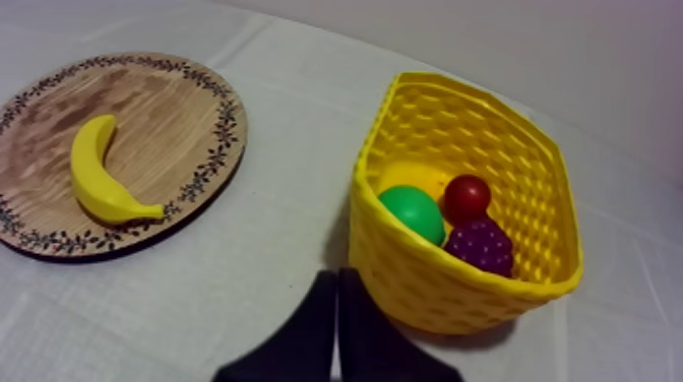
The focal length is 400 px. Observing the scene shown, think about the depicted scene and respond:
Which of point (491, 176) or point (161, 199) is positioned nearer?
point (161, 199)

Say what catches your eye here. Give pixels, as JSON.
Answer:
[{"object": "round green toy fruit", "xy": [412, 213]}]

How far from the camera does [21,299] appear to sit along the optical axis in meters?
0.21

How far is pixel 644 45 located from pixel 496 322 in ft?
1.86

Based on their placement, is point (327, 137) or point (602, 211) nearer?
point (327, 137)

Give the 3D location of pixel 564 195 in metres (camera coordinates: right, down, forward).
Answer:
(0.181, 0.002, 0.303)

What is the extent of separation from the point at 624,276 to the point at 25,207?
2.063 ft

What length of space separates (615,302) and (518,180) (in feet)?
0.60

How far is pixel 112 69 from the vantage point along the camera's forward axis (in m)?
0.39

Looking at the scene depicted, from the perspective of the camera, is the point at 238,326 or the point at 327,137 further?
the point at 327,137

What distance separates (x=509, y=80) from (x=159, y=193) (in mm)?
542

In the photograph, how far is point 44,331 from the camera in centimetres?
20.1

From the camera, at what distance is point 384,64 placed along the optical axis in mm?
556

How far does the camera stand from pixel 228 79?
44.0 cm

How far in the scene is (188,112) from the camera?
379 millimetres

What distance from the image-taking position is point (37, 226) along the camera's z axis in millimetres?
243

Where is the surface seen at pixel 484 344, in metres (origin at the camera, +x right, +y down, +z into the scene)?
(0.106, 0.123, 0.290)

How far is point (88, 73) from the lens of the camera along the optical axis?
380mm
